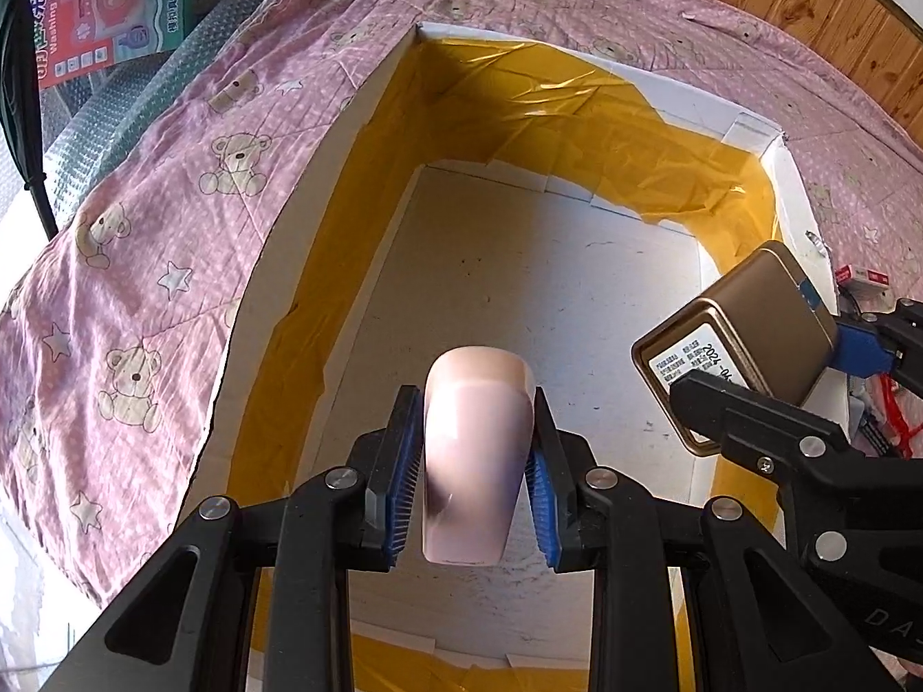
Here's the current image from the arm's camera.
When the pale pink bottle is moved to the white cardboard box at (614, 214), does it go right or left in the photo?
right
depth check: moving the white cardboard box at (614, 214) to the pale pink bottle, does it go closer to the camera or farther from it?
closer
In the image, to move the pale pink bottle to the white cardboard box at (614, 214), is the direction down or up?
up
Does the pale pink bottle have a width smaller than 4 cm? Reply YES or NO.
YES
